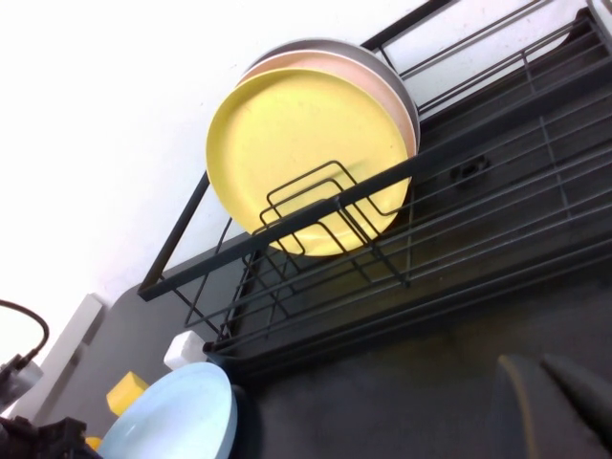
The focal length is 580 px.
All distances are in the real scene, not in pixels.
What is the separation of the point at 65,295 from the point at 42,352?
125 millimetres

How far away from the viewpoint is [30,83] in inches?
29.40

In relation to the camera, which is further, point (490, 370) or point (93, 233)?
point (93, 233)

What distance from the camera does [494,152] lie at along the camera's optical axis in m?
0.550

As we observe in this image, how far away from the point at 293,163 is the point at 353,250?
10.4 cm

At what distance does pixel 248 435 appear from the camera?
0.490 metres

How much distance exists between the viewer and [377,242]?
56.5 centimetres

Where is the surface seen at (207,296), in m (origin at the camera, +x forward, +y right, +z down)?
(0.695, -0.115, 0.065)

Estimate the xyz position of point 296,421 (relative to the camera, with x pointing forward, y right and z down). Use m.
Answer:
(0.466, -0.006, 0.143)

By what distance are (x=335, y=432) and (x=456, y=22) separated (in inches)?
17.87

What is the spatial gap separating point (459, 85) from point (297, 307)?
0.326 metres

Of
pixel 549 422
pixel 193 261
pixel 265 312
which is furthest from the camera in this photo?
pixel 193 261

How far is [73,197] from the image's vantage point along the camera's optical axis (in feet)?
2.839

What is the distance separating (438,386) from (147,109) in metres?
0.530

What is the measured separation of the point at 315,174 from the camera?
21.94 inches

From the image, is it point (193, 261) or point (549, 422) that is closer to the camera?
point (549, 422)

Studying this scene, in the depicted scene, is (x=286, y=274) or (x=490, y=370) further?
(x=286, y=274)

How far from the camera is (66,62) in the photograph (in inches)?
28.36

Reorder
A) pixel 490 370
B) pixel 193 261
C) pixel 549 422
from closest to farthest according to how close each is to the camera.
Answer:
pixel 549 422 → pixel 490 370 → pixel 193 261

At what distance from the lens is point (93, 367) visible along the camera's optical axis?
2.594ft

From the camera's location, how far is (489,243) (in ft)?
1.544

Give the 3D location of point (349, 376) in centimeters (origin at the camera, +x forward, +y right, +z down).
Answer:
(46.5, 3.6, 10.7)

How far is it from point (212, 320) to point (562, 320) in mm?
378
